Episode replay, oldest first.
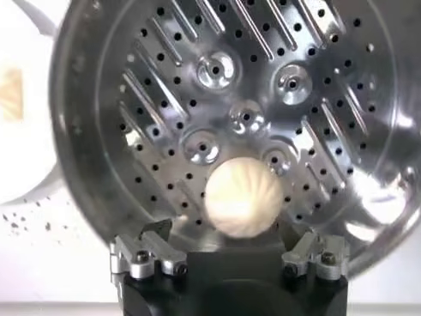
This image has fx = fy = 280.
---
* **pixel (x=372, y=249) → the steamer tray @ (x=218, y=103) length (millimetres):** 181
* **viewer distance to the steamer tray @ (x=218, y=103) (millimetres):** 261
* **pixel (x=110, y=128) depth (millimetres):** 267
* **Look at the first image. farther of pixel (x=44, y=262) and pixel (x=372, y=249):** pixel (x=44, y=262)
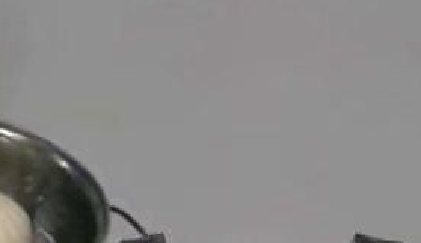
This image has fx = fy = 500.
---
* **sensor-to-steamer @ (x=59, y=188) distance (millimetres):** 412
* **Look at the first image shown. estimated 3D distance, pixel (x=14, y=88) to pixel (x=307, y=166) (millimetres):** 378
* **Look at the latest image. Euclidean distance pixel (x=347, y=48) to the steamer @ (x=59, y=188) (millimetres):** 307
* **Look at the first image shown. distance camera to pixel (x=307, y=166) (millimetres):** 278
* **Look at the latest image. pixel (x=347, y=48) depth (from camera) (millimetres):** 500
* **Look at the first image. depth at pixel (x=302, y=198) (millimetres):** 287
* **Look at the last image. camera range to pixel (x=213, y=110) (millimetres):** 612
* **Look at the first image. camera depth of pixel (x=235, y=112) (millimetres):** 264
